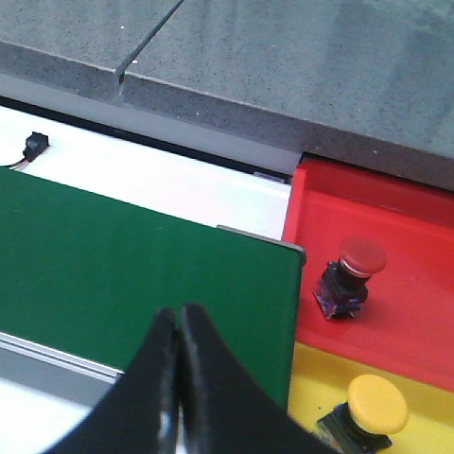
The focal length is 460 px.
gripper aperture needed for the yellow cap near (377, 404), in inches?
The yellow cap near (377, 404) measures 1.5 in across.
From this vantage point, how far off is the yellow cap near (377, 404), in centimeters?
From the viewpoint of this photo, the yellow cap near (377, 404) is 29.7 cm away.
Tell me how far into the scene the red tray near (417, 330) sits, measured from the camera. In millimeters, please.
The estimated depth of the red tray near (417, 330) from the camera is 431 mm.
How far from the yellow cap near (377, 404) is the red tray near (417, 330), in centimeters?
The straight-line distance between the red tray near (417, 330) and the yellow cap near (377, 404) is 16.4 cm.
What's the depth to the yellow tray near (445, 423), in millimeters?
The camera is separated from the yellow tray near (445, 423) by 369 mm.
